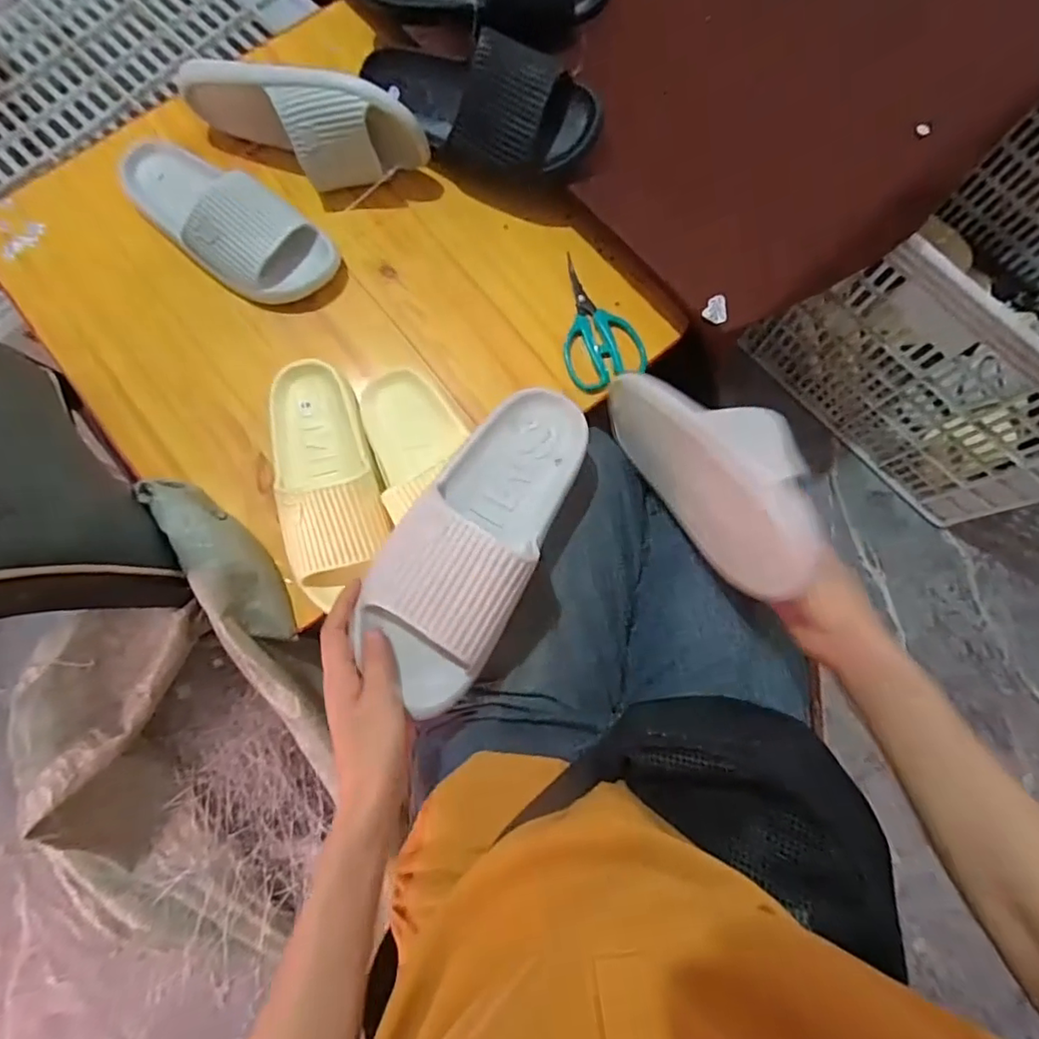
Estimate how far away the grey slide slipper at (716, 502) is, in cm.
51.1
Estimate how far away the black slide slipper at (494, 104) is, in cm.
60.6
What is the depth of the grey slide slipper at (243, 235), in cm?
61.2
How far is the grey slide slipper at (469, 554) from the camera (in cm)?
46.5
